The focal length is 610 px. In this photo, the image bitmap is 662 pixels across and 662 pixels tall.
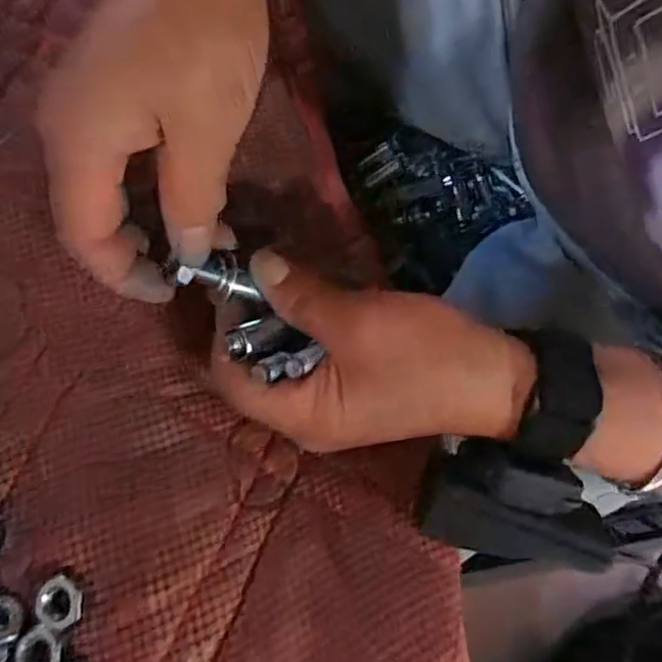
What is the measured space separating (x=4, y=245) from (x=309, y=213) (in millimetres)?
220

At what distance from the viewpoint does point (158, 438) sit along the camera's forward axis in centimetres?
24.7

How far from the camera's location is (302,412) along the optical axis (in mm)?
229

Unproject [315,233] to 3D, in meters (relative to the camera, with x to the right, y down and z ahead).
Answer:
(-0.011, -0.071, 0.429)

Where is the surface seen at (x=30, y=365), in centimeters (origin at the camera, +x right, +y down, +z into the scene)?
(-12.0, 1.3, 24.3)

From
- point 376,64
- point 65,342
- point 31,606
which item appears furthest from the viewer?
point 376,64

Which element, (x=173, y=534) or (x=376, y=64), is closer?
(x=173, y=534)

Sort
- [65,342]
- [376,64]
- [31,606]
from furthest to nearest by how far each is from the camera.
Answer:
[376,64] > [65,342] > [31,606]

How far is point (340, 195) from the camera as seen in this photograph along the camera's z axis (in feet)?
1.392

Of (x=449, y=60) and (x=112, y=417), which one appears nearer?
(x=112, y=417)

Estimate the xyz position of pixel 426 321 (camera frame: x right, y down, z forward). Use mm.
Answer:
(35, -4, 231)

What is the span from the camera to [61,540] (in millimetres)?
229

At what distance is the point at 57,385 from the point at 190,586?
92mm

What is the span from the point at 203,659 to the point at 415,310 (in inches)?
5.66

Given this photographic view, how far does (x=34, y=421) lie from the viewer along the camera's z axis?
24.0 centimetres

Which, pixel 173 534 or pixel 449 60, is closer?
pixel 173 534

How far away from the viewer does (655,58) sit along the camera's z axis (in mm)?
222

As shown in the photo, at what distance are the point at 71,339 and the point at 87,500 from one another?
0.206 feet

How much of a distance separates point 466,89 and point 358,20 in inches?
3.44

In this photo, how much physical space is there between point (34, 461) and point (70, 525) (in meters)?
0.028

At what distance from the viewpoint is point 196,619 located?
0.229 meters

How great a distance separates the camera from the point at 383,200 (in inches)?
16.83

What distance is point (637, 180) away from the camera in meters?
0.245
